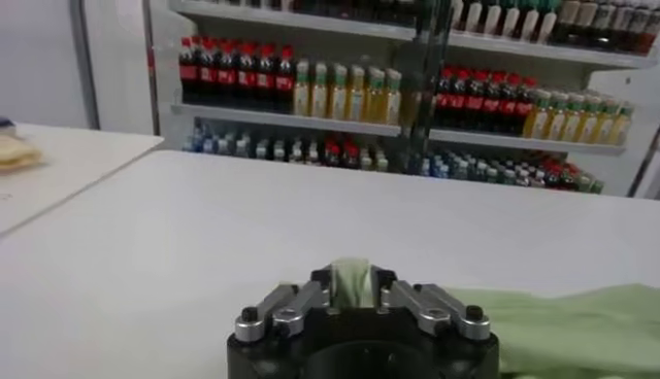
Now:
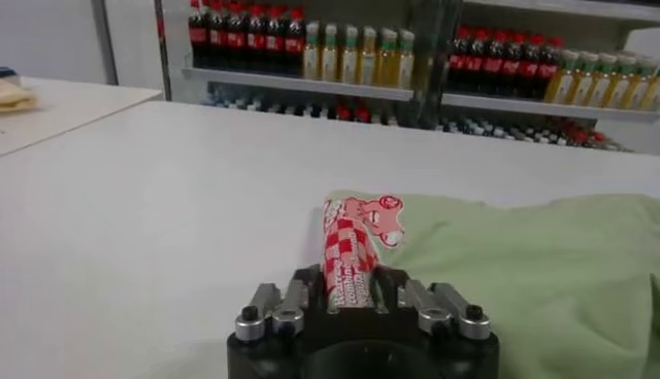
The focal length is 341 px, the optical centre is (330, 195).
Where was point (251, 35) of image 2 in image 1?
[242, 73]
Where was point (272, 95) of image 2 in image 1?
[261, 130]
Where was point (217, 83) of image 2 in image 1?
[205, 119]
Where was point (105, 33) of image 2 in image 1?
[87, 66]
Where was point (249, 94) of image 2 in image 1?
[237, 129]
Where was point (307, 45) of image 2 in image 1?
[298, 83]
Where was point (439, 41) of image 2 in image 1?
[425, 80]
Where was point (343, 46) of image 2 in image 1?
[333, 84]
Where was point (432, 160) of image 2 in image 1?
[448, 213]
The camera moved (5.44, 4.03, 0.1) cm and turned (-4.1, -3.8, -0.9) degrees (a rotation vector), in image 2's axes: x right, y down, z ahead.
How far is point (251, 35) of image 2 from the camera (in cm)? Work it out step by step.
Same point in image 1: (242, 73)
Lens distortion: small
With the camera's turn undone = (242, 73) rotated by (4.1, 3.8, 0.9) degrees = (266, 46)
Shift in x = 266 - 251 = 15 px
Pixels from centre = 266 - 330 = -64 px
Depth = (focal length · move right - pixels from centre · move ahead) / shift = (341 · 5.44 - (-64) · 0.1) / 15 = (1855.04 - (-6.4)) / 15 = 1861.44 / 15 = 124.1 cm
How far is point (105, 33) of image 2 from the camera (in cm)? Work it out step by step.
Same point in image 1: (87, 66)
Lens distortion: small
With the camera's turn undone = (87, 66) rotated by (4.1, 3.8, 0.9) degrees = (115, 40)
Shift in x = 115 - 105 = 10 px
Pixels from centre = 115 - 330 = -215 px
Depth = (focal length · move right - pixels from centre · move ahead) / shift = (341 · 5.44 - (-215) · 0.1) / 10 = (1855.04 - (-21.5)) / 10 = 1876.54 / 10 = 187.7 cm
